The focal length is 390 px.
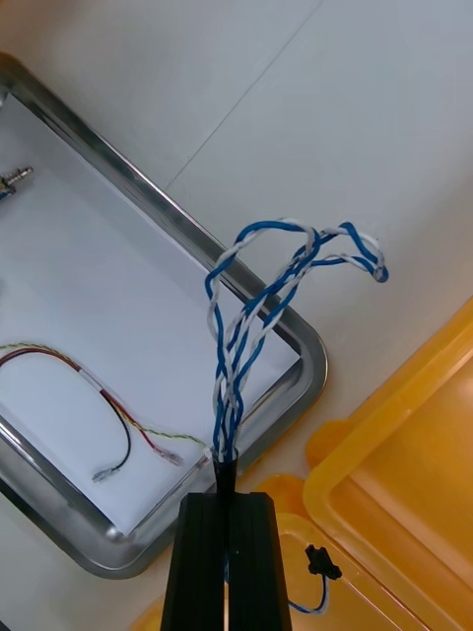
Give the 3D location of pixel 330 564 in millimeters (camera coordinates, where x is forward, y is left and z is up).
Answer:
(240, -64, -155)

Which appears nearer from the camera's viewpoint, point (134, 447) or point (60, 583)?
point (134, 447)

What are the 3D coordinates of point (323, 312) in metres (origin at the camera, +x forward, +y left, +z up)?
(0.290, -0.071, 0.002)

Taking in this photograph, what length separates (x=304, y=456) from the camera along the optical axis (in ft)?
1.00

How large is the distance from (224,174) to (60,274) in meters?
0.15

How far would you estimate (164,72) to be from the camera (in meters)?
0.28

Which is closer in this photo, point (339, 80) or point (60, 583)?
point (339, 80)

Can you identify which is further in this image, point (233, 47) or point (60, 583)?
point (60, 583)

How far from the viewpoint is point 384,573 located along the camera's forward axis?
238 millimetres

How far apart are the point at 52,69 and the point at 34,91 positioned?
4.3 cm

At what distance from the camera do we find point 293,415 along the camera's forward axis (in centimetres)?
27.0

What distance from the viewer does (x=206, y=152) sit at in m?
0.29

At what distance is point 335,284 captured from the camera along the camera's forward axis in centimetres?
28.8

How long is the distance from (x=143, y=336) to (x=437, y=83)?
278 mm

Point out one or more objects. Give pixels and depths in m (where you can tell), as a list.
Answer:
- tray (111,164): 0.270 m
- cable (258,324)

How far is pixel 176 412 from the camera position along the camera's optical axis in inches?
12.12

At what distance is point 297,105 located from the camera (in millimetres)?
277
